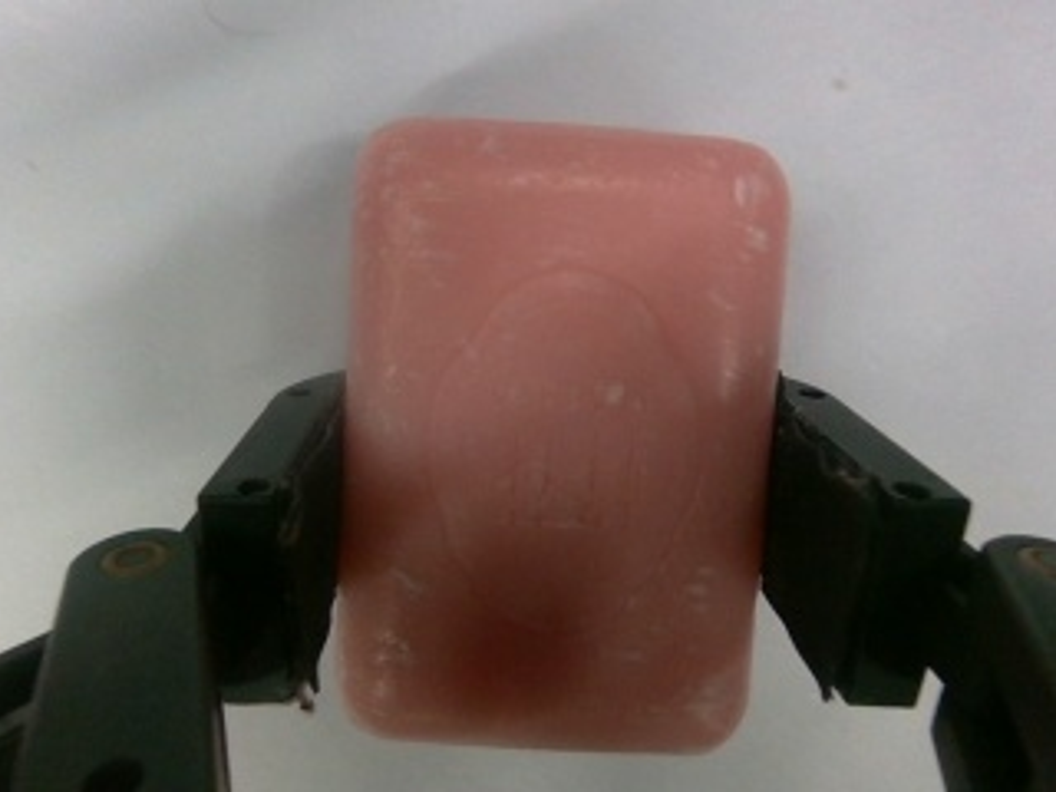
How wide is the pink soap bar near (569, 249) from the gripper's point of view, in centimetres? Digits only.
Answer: 4.6
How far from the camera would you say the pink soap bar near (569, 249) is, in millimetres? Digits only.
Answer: 71
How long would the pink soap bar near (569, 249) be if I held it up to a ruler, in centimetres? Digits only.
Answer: 6.6
